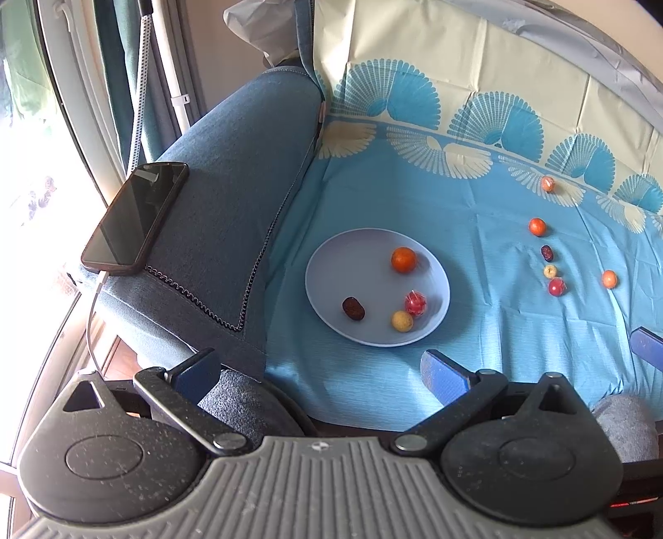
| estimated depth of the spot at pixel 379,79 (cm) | 58.9 |
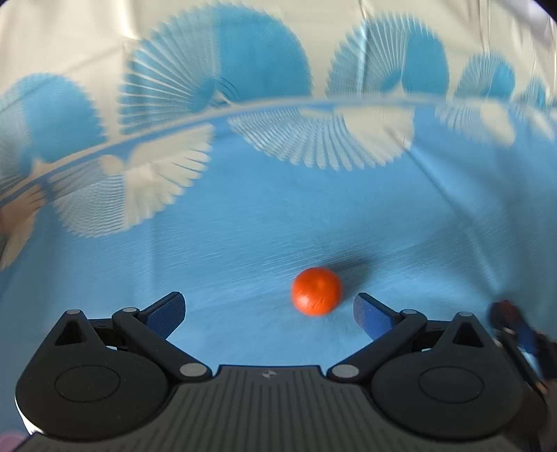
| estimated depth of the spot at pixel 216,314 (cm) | 19.0 |
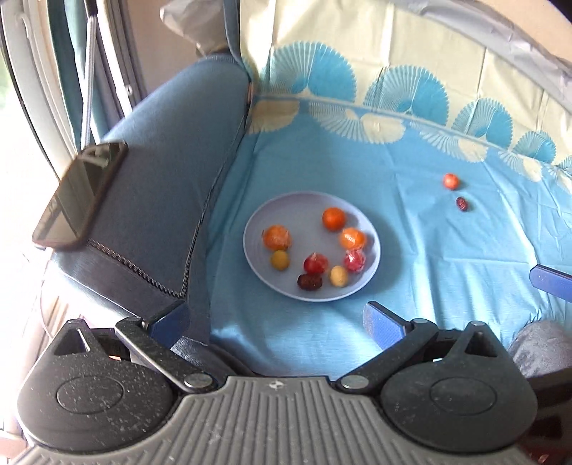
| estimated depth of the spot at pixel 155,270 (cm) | 24.7 |
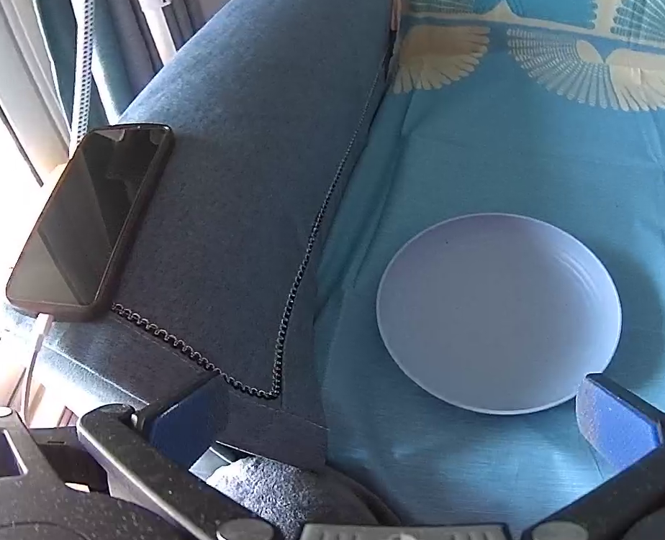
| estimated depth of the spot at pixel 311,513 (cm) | 30.7 |
